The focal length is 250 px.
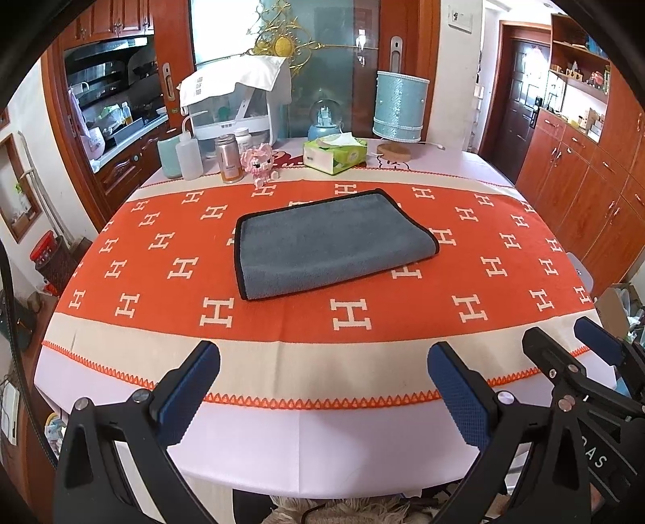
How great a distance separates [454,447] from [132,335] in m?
0.433

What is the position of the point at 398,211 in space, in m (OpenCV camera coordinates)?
(0.137, -0.110, 0.417)

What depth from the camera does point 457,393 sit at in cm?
7.9

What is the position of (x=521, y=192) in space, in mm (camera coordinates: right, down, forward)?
(1814, -736, 1609)

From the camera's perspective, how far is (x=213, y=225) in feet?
1.398

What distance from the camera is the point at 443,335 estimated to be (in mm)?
279

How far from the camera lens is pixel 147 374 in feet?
0.785

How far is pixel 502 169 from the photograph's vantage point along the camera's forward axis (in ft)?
7.616

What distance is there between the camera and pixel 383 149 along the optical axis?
0.619 m

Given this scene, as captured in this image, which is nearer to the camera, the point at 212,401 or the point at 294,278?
the point at 212,401

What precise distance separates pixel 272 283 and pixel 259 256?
0.217 ft

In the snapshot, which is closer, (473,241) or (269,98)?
(473,241)

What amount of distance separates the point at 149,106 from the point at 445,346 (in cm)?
236.7

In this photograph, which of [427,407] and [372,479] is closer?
[372,479]

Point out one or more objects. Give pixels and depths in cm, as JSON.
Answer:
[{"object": "white appliance", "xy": [237, 104], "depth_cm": 54.7}, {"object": "green tissue box", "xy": [334, 154], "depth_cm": 49.7}, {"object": "pink toy", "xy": [259, 161], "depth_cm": 47.7}, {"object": "grey towel", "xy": [331, 242], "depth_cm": 37.1}, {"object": "orange tablecloth", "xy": [121, 283], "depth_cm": 33.5}, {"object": "blue lamp", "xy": [398, 108], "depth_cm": 48.8}]

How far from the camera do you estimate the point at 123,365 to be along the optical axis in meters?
0.243

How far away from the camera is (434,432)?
0.203 m

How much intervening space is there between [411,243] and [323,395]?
9.65 inches
